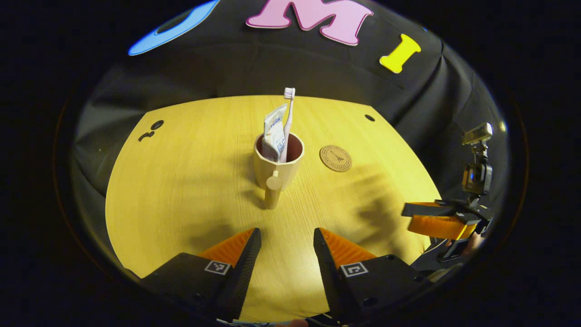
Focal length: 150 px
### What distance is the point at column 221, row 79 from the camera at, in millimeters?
354 millimeters.

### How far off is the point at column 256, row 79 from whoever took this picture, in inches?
15.5 inches.

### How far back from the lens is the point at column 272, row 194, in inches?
7.4 inches.

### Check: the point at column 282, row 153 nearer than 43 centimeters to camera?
Yes.

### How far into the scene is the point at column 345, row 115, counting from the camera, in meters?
0.512 meters.

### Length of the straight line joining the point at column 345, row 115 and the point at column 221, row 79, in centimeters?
47.9 centimeters.

